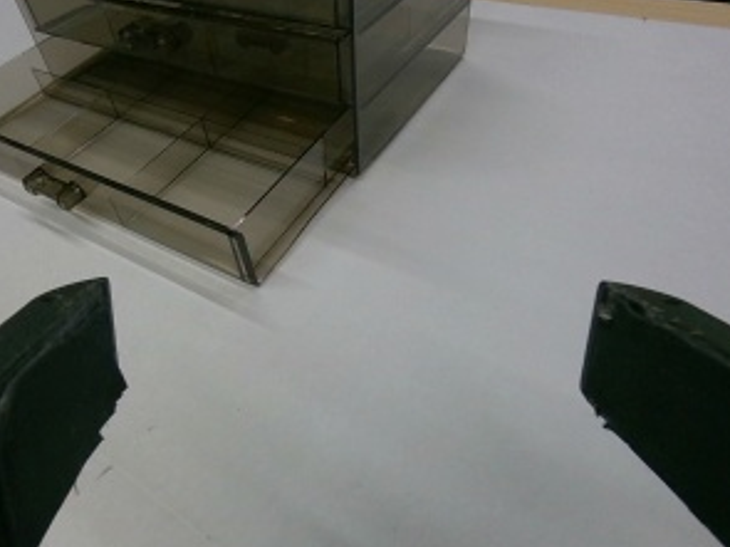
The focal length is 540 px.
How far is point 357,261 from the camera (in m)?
0.223

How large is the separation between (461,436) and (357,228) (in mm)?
100

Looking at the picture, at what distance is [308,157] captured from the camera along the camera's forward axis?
22.3cm

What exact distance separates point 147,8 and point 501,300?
0.212m

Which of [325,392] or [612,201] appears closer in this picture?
[325,392]

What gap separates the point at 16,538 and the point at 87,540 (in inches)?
4.46

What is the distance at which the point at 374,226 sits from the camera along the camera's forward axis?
0.775ft

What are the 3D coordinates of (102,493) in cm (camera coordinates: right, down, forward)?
(-8.1, 6.9, 15.9)

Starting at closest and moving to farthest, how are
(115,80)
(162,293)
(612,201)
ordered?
(162,293) < (612,201) < (115,80)

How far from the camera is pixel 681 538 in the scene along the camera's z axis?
6.04 inches

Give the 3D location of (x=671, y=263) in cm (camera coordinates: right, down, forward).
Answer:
(11.5, -0.4, 21.8)

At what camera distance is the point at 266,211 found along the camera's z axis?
209 millimetres

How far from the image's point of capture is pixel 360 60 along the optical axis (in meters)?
0.220

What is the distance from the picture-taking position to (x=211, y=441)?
0.171 metres

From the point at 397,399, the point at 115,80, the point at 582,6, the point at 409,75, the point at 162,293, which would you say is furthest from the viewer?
the point at 582,6

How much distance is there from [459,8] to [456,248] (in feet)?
0.491

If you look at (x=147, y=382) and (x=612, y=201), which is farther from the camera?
(x=612, y=201)

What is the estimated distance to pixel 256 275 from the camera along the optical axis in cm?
21.5

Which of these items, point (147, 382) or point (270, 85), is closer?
point (147, 382)

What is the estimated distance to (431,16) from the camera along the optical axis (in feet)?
0.873

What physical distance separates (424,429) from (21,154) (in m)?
0.227

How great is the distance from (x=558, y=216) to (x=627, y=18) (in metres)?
0.199

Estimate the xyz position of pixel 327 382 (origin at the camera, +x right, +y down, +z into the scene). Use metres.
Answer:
(-0.013, 0.037, 0.185)
